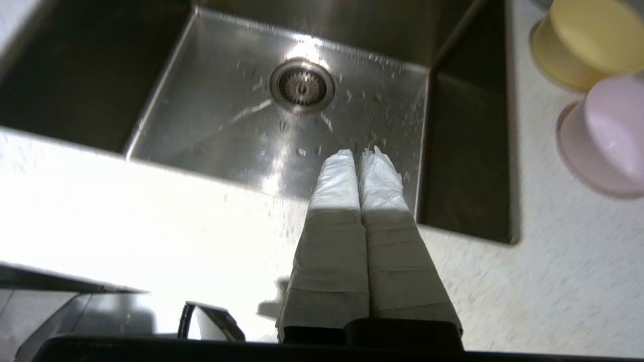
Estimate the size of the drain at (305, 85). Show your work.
True size ≈ 11.9 cm
Edge pixels: (270, 85), (333, 85)
Apparent size = 333 - 270 = 63 px
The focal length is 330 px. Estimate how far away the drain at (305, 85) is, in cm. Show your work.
Distance = focal length · true size / apparent size = 330 · 11.9 / 63 = 62.3 cm
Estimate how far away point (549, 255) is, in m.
0.293
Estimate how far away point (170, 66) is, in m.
0.579
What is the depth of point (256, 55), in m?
0.614
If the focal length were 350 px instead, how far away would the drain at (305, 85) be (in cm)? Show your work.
Distance = focal length · true size / apparent size = 350 · 11.9 / 63 = 66.1 cm
